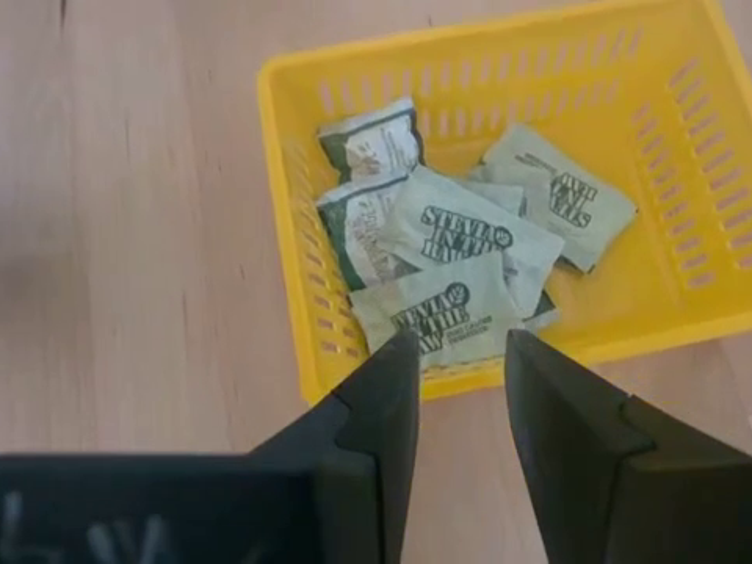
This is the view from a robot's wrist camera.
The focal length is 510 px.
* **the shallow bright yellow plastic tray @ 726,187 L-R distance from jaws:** right: 9.4 centimetres
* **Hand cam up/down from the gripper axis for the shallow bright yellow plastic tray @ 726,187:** up
